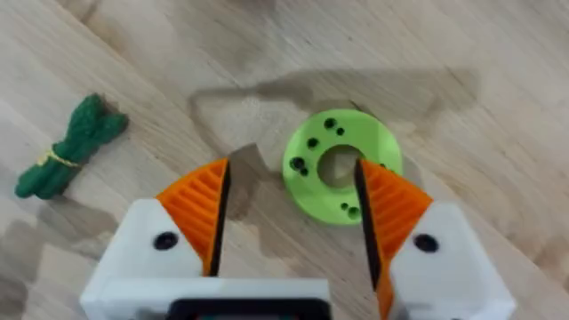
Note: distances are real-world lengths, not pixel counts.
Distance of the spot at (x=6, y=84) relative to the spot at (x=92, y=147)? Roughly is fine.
About 89 mm.

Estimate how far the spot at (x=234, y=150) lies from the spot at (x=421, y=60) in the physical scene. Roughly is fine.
About 161 mm.

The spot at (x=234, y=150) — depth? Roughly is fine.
About 263 mm.

